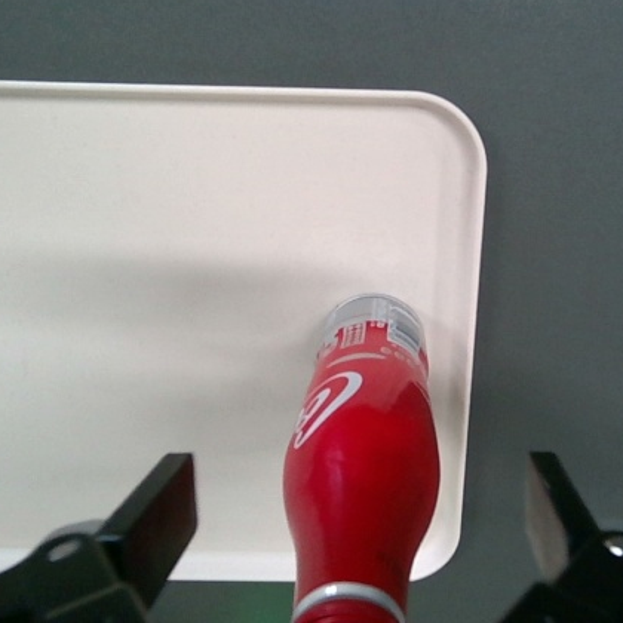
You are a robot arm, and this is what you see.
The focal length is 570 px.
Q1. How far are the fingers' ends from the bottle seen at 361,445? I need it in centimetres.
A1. The separation between the fingertips and the bottle seen at 361,445 measures 0.8 centimetres.

